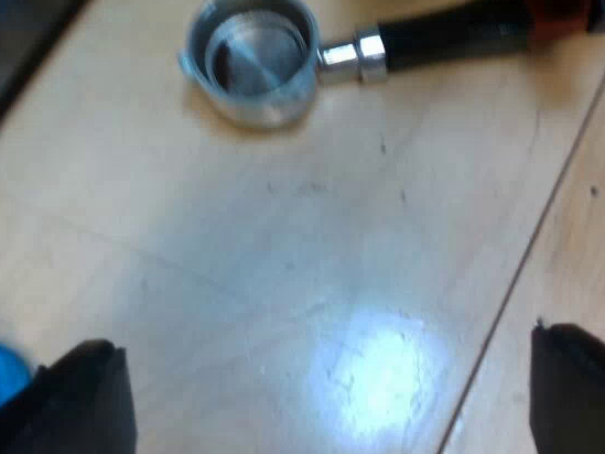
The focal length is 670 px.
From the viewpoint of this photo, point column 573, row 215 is 30.9 cm away.
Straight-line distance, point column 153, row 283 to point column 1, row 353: 6.7 cm.
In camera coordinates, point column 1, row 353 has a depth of 27.9 cm.
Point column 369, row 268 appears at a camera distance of 30.3 cm.
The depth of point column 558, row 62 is 33.7 cm.
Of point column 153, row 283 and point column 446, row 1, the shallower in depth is point column 153, row 283.
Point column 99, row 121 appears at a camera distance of 33.5 cm.
